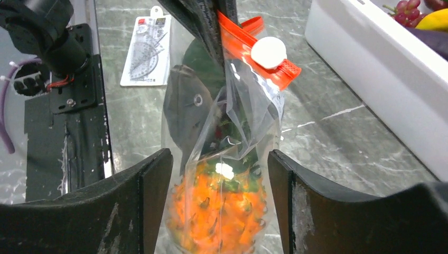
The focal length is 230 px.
**Question:** Which is nearer to the fingers' tips: the orange zipper at (238, 39) or the white plastic tub at (394, 71)?
**Answer:** orange zipper

